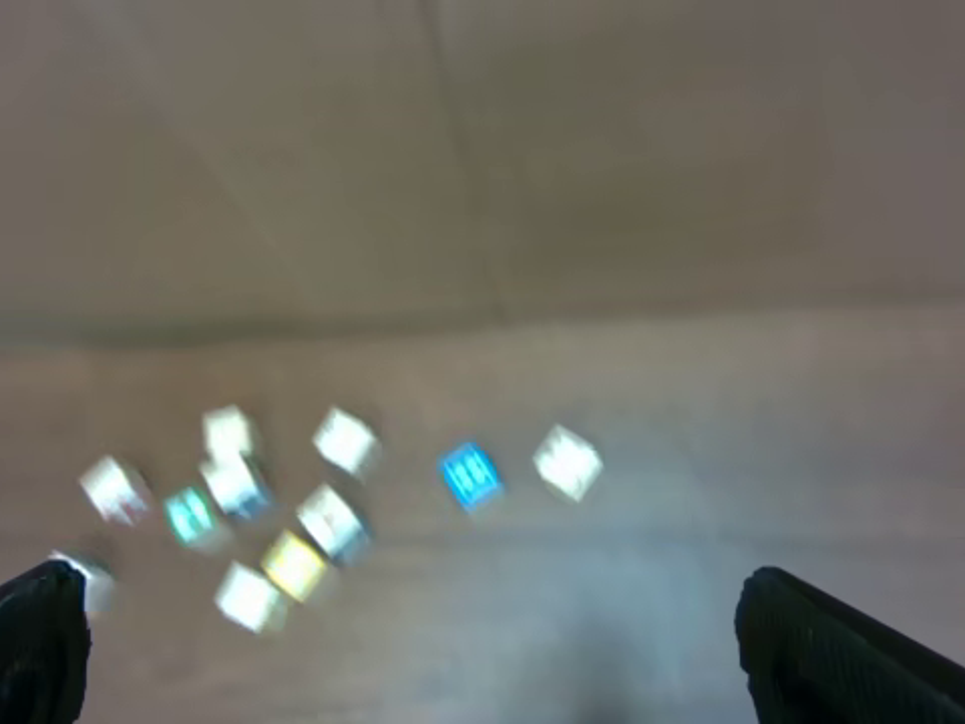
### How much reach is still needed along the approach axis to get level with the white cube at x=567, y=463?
28 centimetres

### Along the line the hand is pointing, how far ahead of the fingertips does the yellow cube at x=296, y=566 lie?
26 centimetres

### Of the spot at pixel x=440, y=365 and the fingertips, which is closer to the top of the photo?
the spot at pixel x=440, y=365

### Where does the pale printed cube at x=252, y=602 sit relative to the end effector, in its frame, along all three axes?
left: 12 centimetres / down: 25 centimetres / forward: 25 centimetres

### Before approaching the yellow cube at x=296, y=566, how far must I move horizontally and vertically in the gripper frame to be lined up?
left: 9 centimetres / down: 23 centimetres

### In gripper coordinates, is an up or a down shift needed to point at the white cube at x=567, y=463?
down

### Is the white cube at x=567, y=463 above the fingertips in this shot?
yes

